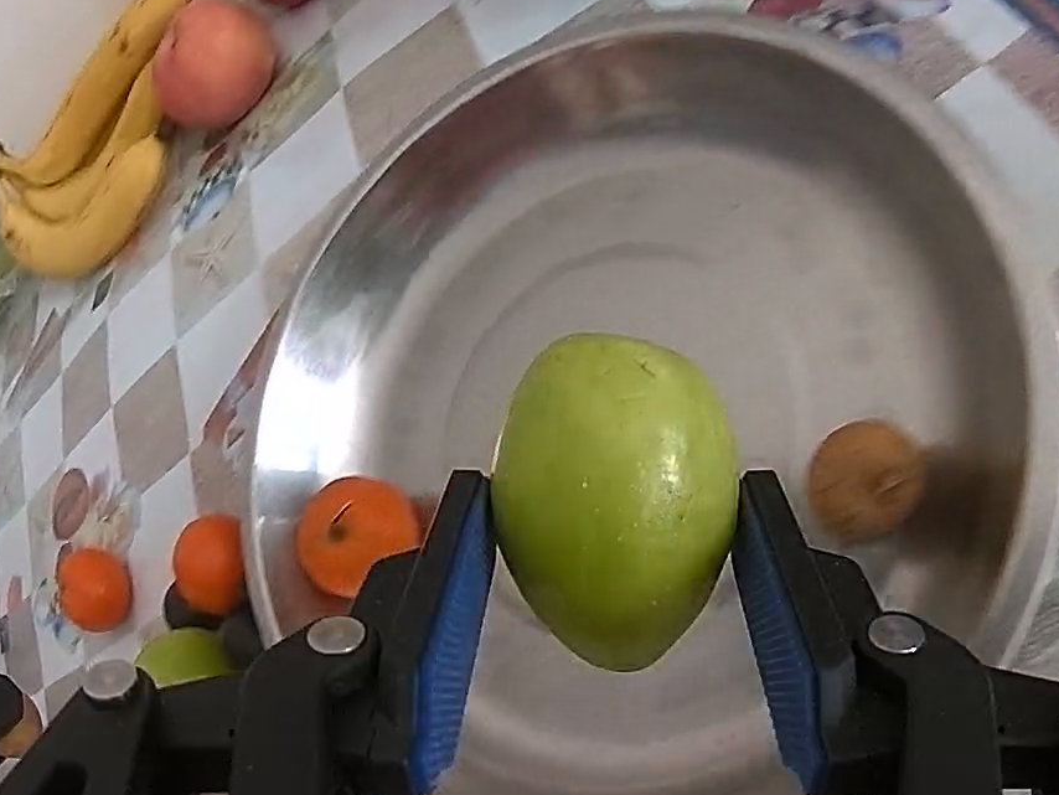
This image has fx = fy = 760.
Operator: Is the metal dish nearer to the camera than the green fruit @ (619, 465), or the other way round?
Robot: the green fruit
Operator: gripper aperture needed for the green fruit @ (619, 465)?
Robot: 3.6 centimetres
